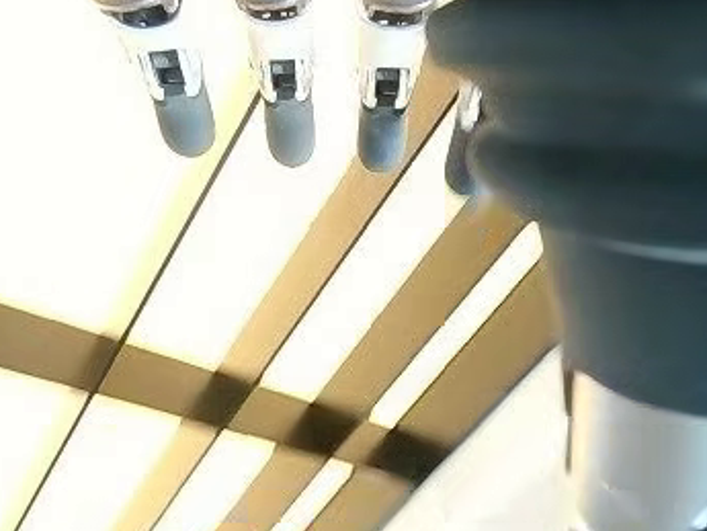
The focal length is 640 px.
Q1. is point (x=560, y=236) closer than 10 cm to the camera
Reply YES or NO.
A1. YES

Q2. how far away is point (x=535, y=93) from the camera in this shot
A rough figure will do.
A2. ~8 cm

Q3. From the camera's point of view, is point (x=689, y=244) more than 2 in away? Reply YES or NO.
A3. YES

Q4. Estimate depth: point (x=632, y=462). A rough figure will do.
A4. ~11 cm

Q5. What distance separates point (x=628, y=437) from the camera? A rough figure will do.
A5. ~11 cm

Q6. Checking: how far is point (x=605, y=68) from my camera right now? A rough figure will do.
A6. ~7 cm

